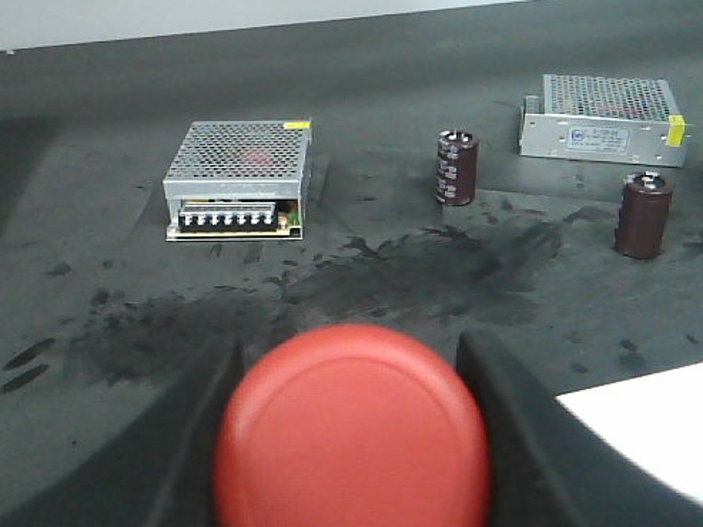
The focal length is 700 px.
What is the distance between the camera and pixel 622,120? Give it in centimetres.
56.2

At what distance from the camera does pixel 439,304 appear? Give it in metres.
0.435

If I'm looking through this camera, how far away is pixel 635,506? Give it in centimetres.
6.6

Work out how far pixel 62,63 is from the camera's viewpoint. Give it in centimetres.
82.3

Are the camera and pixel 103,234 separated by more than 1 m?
Nope.

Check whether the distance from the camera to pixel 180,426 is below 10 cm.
Yep.

